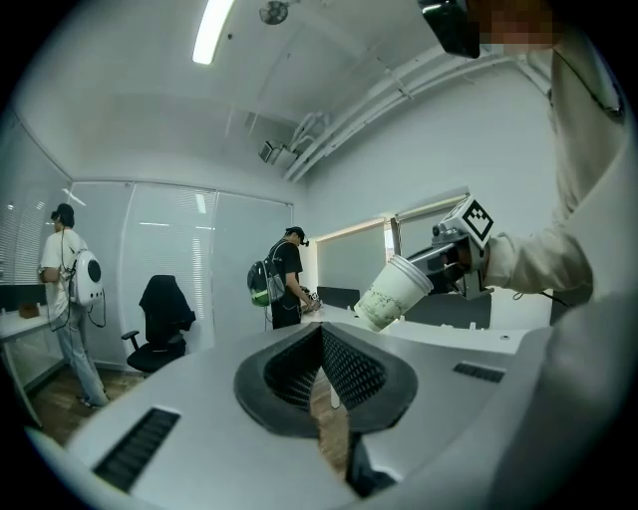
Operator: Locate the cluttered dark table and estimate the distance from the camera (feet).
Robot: I can't spot any cluttered dark table.
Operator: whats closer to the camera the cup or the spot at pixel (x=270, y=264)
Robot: the cup
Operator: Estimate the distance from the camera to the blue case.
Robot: I don't see any blue case in this image.
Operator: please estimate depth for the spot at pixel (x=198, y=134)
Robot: approx. 4.7 ft
